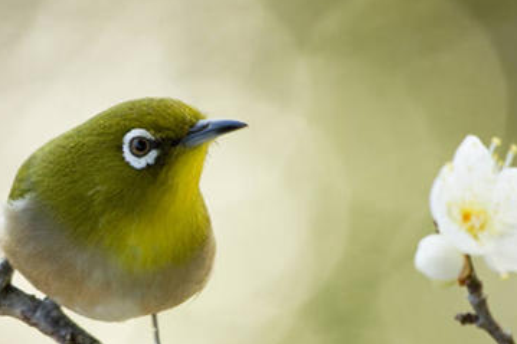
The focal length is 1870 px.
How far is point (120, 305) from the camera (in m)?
0.388
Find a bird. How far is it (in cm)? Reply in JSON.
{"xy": [114, 222], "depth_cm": 39.0}
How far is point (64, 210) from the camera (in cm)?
39.3
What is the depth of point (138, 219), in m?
0.390
